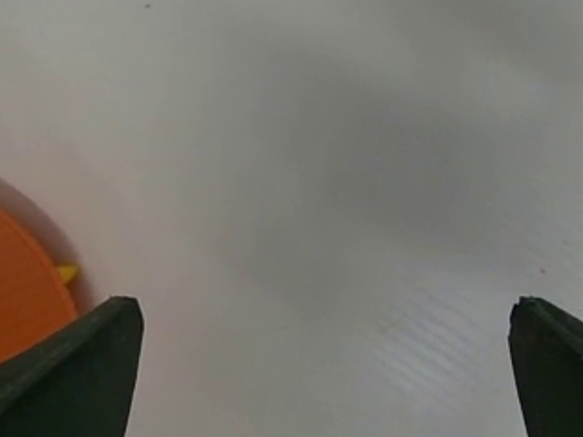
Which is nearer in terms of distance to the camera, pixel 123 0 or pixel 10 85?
pixel 123 0

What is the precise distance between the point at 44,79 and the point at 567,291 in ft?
0.76

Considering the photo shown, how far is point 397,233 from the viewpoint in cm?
27.2

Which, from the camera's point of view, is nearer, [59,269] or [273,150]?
[273,150]

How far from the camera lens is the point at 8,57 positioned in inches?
12.57

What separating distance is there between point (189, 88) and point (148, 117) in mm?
23

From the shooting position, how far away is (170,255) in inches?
12.20

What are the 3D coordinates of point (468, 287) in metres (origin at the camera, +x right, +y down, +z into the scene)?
(0.066, 0.026, 0.266)

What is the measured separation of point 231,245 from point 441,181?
91 mm

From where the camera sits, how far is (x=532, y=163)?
0.815 feet

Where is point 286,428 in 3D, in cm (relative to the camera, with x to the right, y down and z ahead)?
(-0.2, 8.9, 30.8)

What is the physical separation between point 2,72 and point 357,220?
171 mm

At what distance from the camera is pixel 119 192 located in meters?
0.31

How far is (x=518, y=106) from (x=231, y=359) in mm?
157

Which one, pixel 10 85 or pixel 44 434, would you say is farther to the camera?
pixel 10 85

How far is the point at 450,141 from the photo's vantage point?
0.26 meters

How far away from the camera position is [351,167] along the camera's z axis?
27.3 centimetres

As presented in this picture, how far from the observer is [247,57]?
0.916 feet

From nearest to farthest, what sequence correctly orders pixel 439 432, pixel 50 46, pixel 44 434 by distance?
pixel 44 434
pixel 439 432
pixel 50 46

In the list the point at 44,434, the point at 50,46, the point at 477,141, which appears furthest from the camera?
the point at 50,46

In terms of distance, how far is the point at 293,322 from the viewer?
29.6 cm

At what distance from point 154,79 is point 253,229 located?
7.3 centimetres

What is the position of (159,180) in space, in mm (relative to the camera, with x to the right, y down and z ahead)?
(-55, -16, 304)
